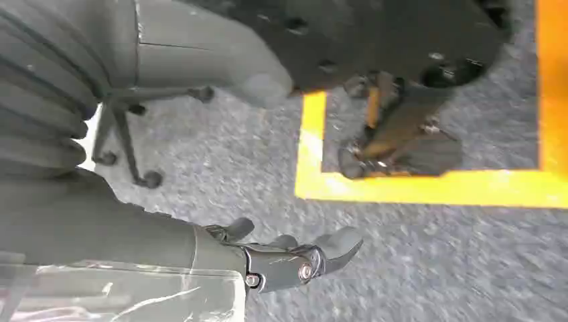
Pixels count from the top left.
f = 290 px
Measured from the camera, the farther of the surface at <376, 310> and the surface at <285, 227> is the surface at <285, 227>.
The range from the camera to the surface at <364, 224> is 53.1cm.
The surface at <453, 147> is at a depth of 48.0cm.
